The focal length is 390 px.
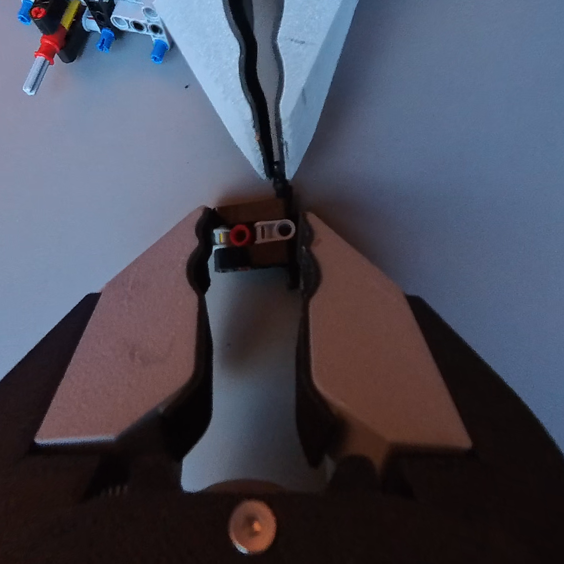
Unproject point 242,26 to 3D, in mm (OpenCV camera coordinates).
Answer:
(-12, -77, 111)

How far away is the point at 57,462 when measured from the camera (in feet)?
0.199

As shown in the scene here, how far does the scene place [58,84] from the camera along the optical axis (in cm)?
16.2

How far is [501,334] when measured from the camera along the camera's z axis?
0.149m

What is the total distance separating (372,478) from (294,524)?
0.048ft

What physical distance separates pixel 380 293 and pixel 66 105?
6.19 inches

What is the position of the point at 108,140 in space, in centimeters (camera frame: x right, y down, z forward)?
(-7.5, -6.2, 15.9)

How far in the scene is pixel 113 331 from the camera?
0.082m

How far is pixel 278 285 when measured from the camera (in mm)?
152

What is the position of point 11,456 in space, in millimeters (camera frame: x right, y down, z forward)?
(-42, 27, 61)

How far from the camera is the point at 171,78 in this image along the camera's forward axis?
163 millimetres

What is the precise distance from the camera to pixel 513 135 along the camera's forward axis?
15.9 cm

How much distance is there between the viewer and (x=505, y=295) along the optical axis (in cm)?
15.1

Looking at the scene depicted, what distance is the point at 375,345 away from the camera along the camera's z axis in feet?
0.272
